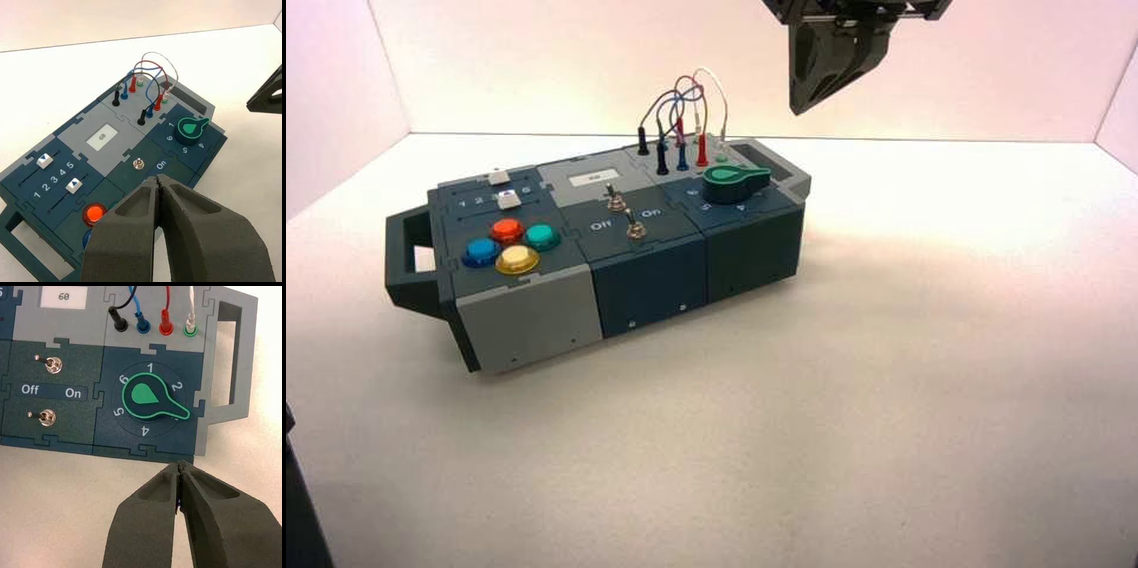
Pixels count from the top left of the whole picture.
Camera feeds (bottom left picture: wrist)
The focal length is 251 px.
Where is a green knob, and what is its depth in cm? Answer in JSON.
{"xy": [143, 397], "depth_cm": 22.5}
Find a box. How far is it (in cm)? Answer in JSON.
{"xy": [51, 444], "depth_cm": 25.2}
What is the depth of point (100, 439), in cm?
24.8
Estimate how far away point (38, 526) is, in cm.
34.0
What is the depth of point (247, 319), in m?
0.242
